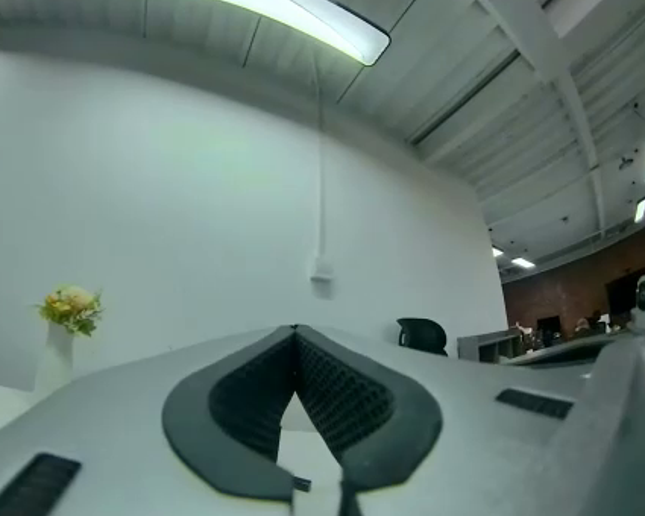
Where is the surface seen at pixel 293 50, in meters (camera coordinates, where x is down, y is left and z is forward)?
(-1.323, 0.151, 1.098)

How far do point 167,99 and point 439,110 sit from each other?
6.433 ft

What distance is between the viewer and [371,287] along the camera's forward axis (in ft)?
3.633

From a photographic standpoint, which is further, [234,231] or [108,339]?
[234,231]

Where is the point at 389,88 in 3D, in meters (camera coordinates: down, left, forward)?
(-1.221, -0.533, 1.393)

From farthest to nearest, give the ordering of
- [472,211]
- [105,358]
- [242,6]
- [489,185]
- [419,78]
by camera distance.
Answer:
[489,185] → [472,211] → [419,78] → [242,6] → [105,358]

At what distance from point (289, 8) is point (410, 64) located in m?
0.998

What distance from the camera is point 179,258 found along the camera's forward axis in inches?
28.15

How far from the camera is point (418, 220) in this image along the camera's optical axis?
148.1 cm

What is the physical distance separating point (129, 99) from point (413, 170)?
1.935 metres

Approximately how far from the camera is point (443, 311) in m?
1.344

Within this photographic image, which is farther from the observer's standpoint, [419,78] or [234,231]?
[419,78]

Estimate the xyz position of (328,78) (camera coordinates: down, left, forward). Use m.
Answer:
(-1.250, -0.076, 1.307)

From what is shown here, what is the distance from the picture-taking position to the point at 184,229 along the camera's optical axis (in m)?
0.745

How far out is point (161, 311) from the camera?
0.644 metres

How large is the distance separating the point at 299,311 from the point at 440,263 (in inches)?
41.63

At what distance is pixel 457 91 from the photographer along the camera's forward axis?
54.38 inches

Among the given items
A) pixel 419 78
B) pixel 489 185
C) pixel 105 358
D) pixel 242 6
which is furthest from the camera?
pixel 489 185

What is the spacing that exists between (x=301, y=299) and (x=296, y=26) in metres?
1.202

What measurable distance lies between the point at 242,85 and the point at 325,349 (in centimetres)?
153.5

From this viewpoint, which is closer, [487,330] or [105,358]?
[105,358]

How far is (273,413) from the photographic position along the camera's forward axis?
96mm

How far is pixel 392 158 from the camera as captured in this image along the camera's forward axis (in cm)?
158.5
